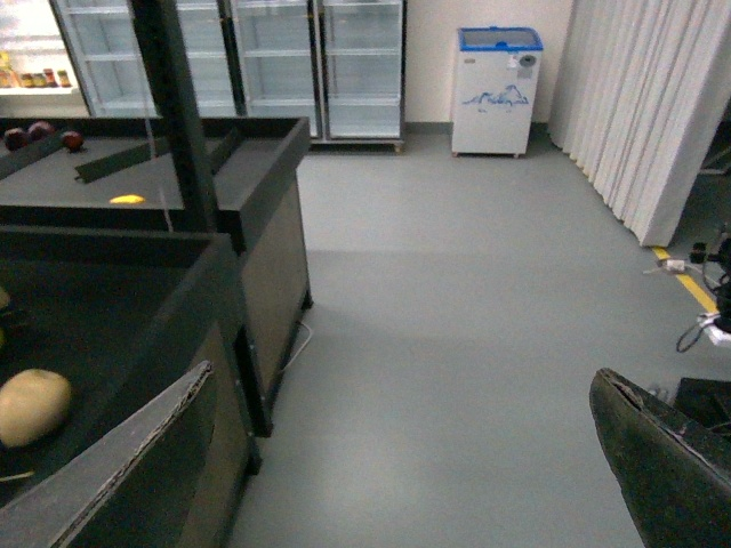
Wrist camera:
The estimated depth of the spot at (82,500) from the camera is 6.2 centimeters.
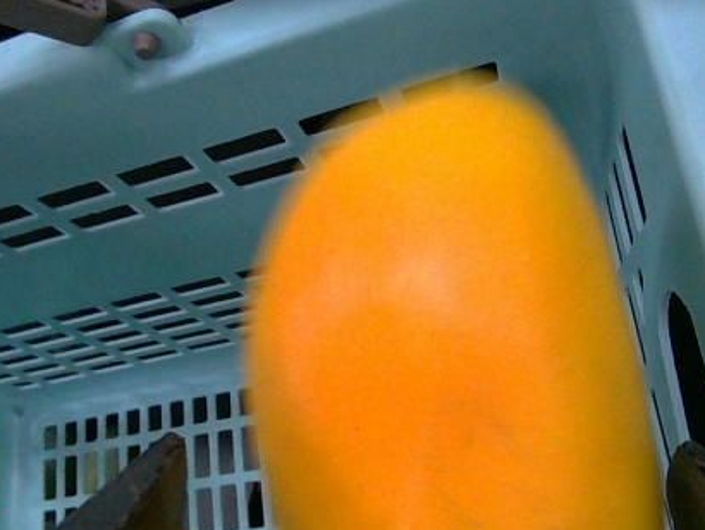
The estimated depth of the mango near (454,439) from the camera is 8.8 centimeters.
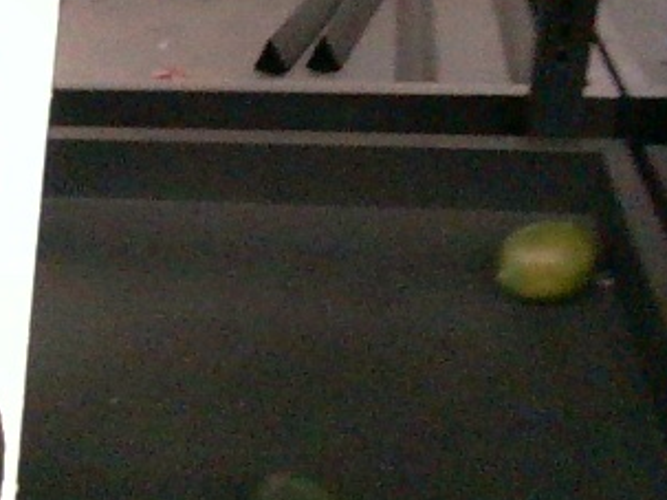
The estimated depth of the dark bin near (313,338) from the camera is 71.3 centimeters.
